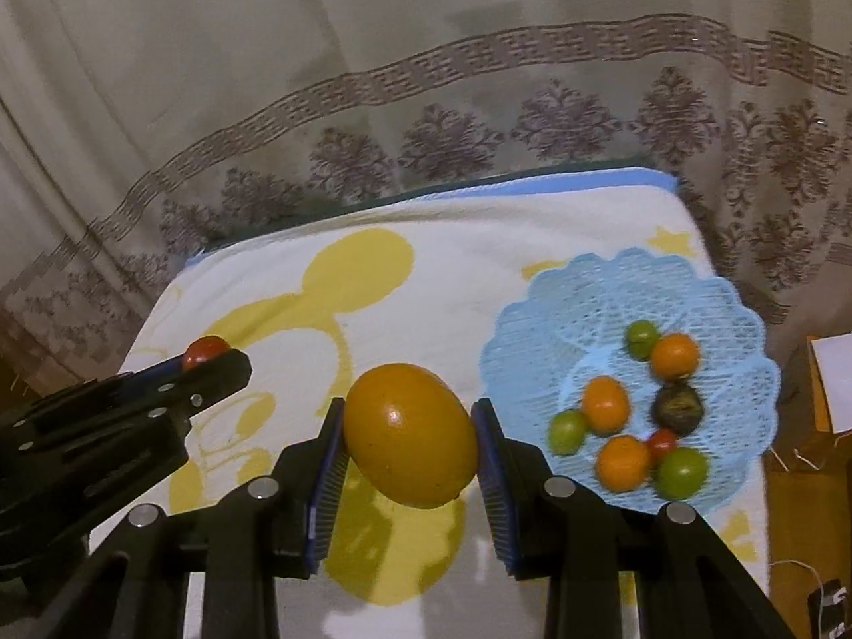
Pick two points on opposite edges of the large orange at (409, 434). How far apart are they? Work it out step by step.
True size ≈ 3.3 cm
Edge pixels: (364, 475), (454, 395)
Size in the image = √((454 - 364)² + (475 - 395)²) = 120 px
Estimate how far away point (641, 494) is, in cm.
21.6
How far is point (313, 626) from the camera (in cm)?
24.4
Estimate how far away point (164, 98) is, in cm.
47.2
